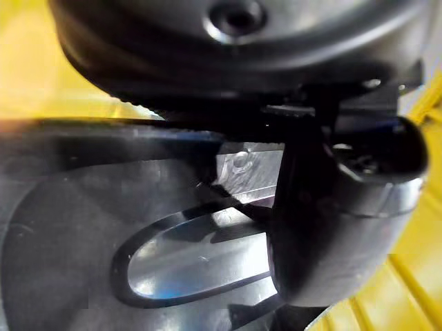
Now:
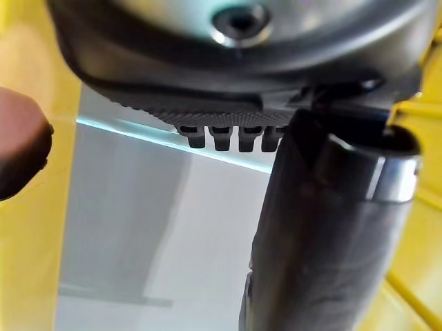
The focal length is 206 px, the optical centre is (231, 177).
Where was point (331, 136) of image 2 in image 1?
on the gripper
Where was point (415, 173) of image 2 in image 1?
on the gripper
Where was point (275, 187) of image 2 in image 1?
on the gripper
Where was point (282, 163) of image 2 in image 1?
on the gripper
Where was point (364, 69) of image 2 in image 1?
on the gripper
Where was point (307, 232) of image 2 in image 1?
on the gripper
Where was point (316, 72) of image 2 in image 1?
on the gripper
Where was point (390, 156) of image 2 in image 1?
on the gripper
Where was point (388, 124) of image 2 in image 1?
on the gripper
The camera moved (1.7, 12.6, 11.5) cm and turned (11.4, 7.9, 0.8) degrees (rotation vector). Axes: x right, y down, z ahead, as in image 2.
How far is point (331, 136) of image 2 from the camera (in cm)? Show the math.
In image 1: it moves with the camera, so can't triangulate
Depth: about 4.9 cm
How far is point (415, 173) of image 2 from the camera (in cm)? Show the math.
In image 1: it moves with the camera, so can't triangulate
Depth: about 4.8 cm
